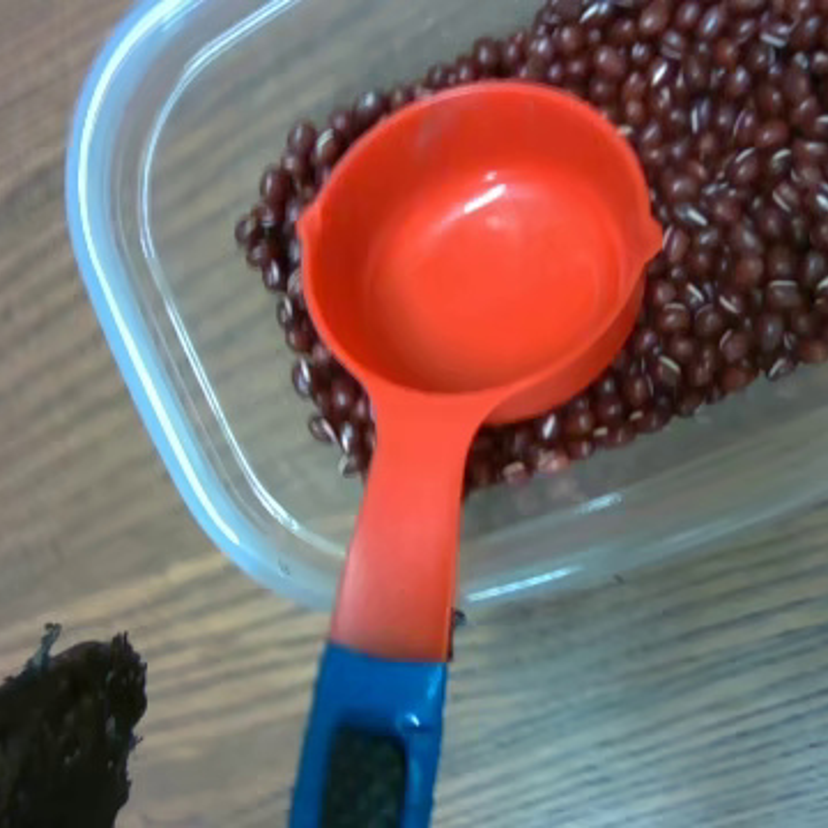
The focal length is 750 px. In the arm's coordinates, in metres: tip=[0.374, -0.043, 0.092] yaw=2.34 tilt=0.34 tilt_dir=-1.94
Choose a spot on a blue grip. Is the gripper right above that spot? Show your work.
Blue grip: at (380, 698)
Spot straight below the gripper: (567, 499)
Error right in the image ≈ -0.022 m
Error up in the image ≈ -0.012 m
Image right, in the arm's axes = (cos(yaw), sin(yaw)) = (cos(2.34), sin(2.34)) = (-0.696, 0.718)
Image up, in the arm's axes = (-sin(yaw), cos(yaw)) = (-0.718, -0.696)
Move = error right * image right + error up * image up = -0.022 * (-0.696, 0.718) + (-0.012) * (-0.718, -0.696) = (0.024, -0.007) m
Target = tip + move = (0.374, -0.043) + (0.024, -0.007) = (0.398, -0.050) m
Distance to move = sqrt(0.024^2 + (-0.007)^2) = 0.025 m
Lined up (within 0.02 m)? 0.025 >= 0.02, so no
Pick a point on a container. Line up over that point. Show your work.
Container: at (217, 67)
Spot straight below the gripper: (567, 499)
Error right in the image ≈ -0.094 m
Error up in the image ≈ 0.111 m
Image right, in the arm's axes = (cos(yaw), sin(yaw)) = (cos(2.34), sin(2.34)) = (-0.696, 0.718)
Image up, in the arm's axes = (-sin(yaw), cos(yaw)) = (-0.718, -0.696)
Move = error right * image right + error up * image up = -0.094 * (-0.696, 0.718) + 0.111 * (-0.718, -0.696) = (-0.014, -0.145) m
Target = tip + move = (0.374, -0.043) + (-0.014, -0.145) = (0.360, -0.188) m
Distance to move = sqrt((-0.014)^2 + (-0.145)^2) = 0.146 m
Already lined up (within 0.02 m)? 0.146 >= 0.02, so no
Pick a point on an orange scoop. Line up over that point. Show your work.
Orange scoop: at (481, 238)
Spot straight below the gripper: (567, 499)
Error right in the image ≈ -0.017 m
Error up in the image ≈ 0.063 m
Image right, in the arm's axes = (cos(yaw), sin(yaw)) = (cos(2.34), sin(2.34)) = (-0.696, 0.718)
Image up, in the arm's axes = (-sin(yaw), cos(yaw)) = (-0.718, -0.696)
Move = error right * image right + error up * image up = -0.017 * (-0.696, 0.718) + 0.063 * (-0.718, -0.696) = (-0.033, -0.056) m
Target = tip + move = (0.374, -0.043) + (-0.033, -0.056) = (0.341, -0.099) m
Distance to move = sqrt((-0.033)^2 + (-0.056)^2) = 0.065 m
Already lined up (within 0.02 m)? 0.065 >= 0.02, so no
